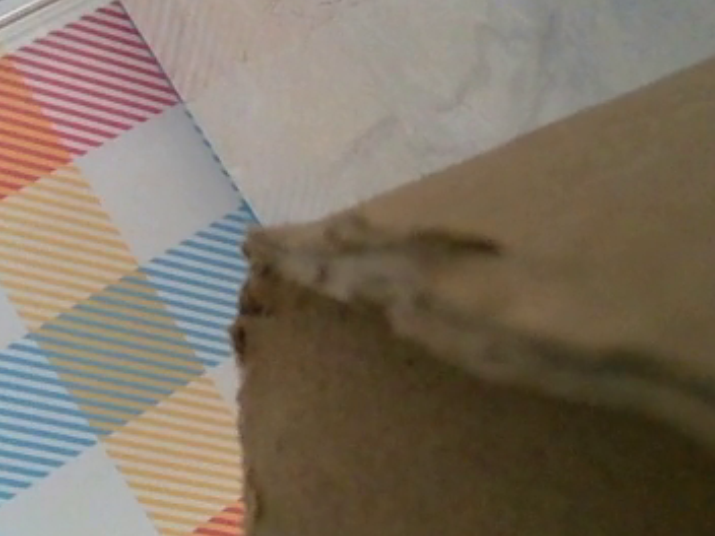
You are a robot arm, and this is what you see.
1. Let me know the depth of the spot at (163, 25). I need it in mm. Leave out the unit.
463
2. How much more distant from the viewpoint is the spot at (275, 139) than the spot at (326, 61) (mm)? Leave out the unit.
88
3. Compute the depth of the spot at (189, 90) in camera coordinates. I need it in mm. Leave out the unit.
488
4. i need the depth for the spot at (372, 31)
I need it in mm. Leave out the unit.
288
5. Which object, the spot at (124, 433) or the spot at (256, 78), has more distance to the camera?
spot at (124, 433)
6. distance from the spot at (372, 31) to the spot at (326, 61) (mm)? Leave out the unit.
45
